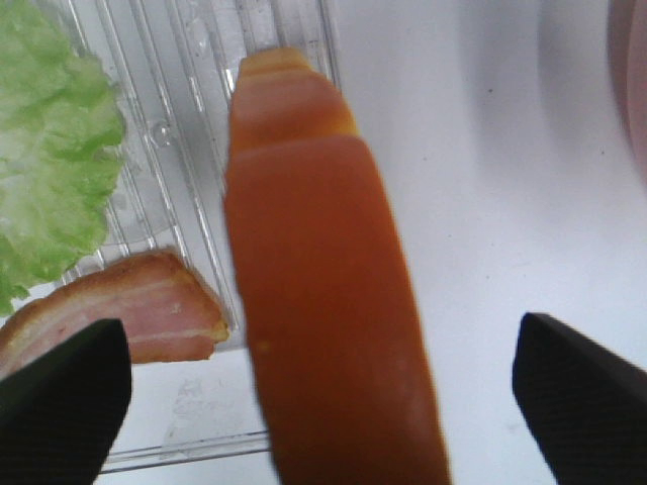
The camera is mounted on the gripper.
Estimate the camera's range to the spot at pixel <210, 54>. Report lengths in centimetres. approximately 17.4 cm
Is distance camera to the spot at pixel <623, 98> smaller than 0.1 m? no
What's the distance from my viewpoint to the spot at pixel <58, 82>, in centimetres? approximately 16.9 cm
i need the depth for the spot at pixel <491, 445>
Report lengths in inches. approximately 9.1 in
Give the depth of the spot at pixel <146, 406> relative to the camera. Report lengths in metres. approximately 0.192 m
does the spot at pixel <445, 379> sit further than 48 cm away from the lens no
